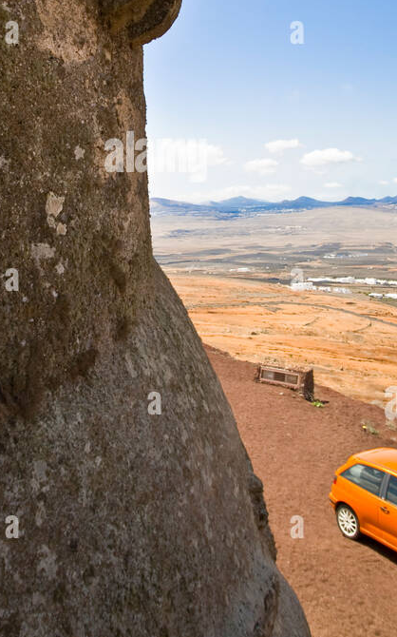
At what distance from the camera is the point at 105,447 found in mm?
4354

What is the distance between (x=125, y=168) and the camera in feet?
16.0

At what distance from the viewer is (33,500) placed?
3.80m

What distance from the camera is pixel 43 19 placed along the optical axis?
12.1ft

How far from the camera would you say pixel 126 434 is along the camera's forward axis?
4.55m

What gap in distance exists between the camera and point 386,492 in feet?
35.3

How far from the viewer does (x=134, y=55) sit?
495 cm

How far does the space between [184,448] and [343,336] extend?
31.5 meters

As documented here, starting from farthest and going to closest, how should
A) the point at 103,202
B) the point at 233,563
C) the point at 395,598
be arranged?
the point at 395,598, the point at 233,563, the point at 103,202

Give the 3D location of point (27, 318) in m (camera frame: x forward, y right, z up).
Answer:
(3.84, -1.09, 0.01)

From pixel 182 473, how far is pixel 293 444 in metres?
10.2

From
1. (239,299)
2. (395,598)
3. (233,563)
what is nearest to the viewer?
(233,563)

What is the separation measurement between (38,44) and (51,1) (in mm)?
366

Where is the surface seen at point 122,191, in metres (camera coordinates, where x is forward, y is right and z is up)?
(4.84, -0.62, 1.05)

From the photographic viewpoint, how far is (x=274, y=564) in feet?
21.6

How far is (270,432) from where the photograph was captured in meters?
15.3

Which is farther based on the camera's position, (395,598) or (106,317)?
(395,598)

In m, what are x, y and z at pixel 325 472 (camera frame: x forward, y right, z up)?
(13.58, 2.58, -3.07)

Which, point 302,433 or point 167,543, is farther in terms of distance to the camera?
point 302,433

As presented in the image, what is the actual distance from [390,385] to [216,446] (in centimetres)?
1976

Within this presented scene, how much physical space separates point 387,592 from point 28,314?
835 centimetres

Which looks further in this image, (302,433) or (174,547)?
(302,433)

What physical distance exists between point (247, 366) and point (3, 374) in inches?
647
